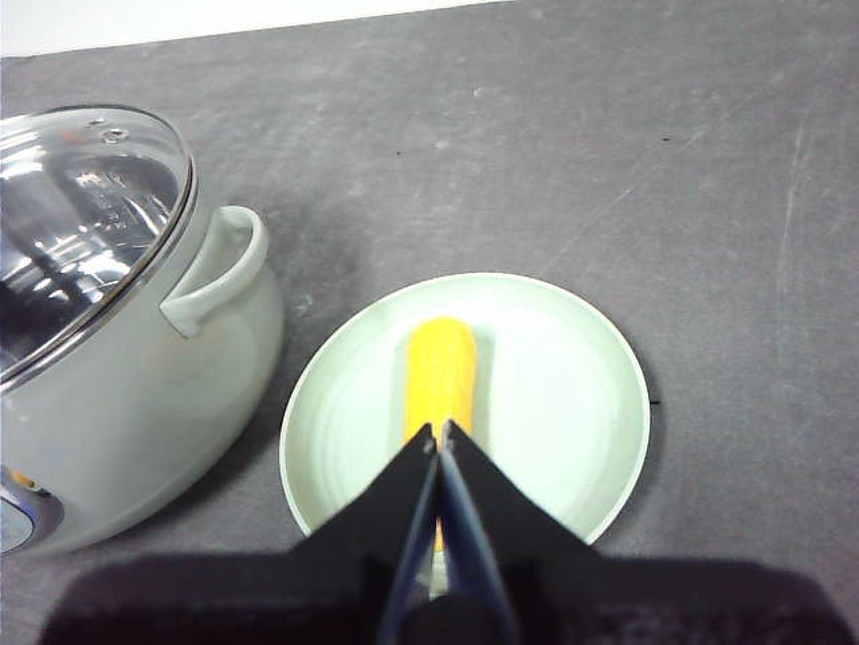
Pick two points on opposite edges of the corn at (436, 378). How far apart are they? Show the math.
Physical size: about 4.0 cm
Endpoints: (405, 377), (475, 380)
Size in the image = sqrt((475 - 405)^2 + (380 - 377)^2) = 70 px
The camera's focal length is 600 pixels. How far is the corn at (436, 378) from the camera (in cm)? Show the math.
Depth = focal length * physical size / size in the image = 600 * 4.0 / 70 = 34.3 cm
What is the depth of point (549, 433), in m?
0.33
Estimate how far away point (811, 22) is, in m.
0.55
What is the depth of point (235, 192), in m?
0.56
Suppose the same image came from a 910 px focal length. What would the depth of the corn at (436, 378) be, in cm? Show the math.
Depth = focal length * physical size / size in the image = 910 * 4.0 / 70 = 52.0 cm
